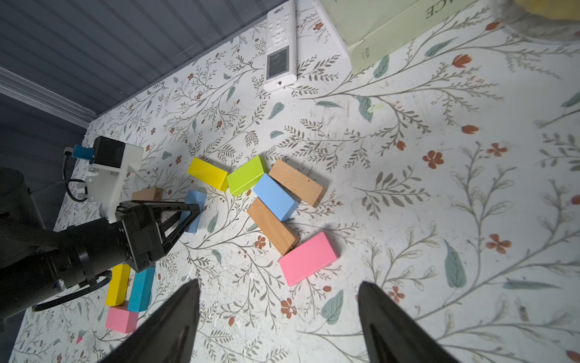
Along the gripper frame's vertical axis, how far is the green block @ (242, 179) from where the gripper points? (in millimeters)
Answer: Down: 43 mm
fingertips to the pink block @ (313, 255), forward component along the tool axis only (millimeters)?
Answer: 96 mm
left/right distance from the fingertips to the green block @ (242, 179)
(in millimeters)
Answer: Left: 57 mm
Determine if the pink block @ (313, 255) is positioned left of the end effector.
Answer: No
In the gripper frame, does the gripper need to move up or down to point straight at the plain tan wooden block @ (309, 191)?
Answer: Down
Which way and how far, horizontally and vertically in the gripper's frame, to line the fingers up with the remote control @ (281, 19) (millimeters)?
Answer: Left: 4 mm and up: 158 mm
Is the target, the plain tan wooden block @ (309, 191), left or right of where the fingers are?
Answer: Right
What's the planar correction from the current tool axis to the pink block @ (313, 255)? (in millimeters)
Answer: Right: 32 mm and down: 76 mm
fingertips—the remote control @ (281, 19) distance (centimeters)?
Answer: 38.9 cm
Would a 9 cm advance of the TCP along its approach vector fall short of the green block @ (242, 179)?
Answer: Yes
